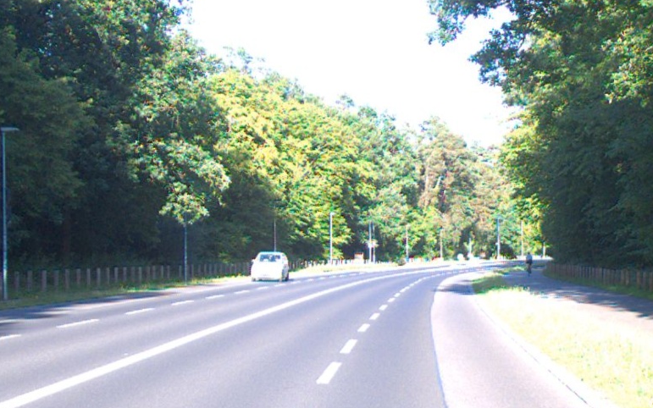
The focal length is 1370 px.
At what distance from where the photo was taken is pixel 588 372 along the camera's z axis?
676 inches

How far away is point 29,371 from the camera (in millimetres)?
17416

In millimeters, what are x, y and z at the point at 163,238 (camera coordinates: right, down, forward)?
(-8415, 1703, 71780)

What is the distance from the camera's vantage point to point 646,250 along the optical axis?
182 ft

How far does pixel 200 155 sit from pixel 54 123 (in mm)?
13728

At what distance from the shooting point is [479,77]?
39.3 meters

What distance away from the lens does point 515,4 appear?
1559 inches

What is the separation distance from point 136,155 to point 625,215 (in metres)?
24.2

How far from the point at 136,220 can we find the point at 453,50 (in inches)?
1472

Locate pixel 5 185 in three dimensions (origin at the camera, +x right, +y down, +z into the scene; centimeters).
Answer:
(-1061, -56, 4626)

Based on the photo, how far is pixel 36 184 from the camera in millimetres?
57973

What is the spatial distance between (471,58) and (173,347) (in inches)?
743

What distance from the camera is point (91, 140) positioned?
2436 inches

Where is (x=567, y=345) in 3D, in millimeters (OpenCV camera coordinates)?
(3957, 2217, 22189)

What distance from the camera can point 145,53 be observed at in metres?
64.0

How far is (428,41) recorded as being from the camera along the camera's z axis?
36920 mm

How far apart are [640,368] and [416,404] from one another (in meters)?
4.64

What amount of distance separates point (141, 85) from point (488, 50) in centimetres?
2589
